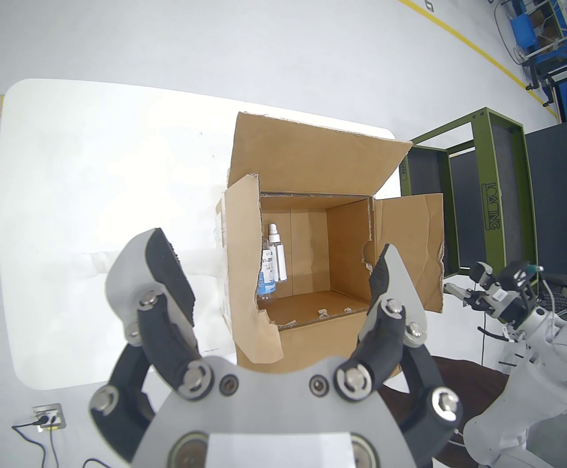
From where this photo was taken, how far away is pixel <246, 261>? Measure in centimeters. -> Around 24.2 centimeters.
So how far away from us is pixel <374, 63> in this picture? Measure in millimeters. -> Around 1505 millimeters.
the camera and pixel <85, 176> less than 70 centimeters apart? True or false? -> True.
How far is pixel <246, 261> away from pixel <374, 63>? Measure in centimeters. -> Around 197.8 centimeters.
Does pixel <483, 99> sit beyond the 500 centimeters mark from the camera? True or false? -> False.
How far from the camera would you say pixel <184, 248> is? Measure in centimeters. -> Around 45.1 centimeters.
